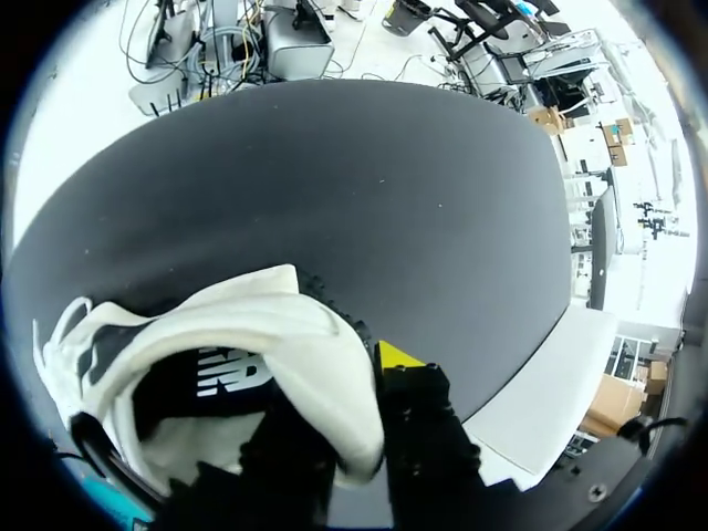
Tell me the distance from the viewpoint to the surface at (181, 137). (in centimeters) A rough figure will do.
11
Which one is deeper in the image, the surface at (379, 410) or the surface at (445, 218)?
surface at (445, 218)
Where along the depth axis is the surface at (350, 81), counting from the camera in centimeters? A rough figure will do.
16
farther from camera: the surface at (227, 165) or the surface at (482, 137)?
surface at (482, 137)
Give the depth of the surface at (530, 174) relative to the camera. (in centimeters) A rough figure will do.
26
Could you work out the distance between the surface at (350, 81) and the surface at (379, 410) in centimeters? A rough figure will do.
22
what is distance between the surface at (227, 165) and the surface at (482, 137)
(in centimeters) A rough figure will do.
26
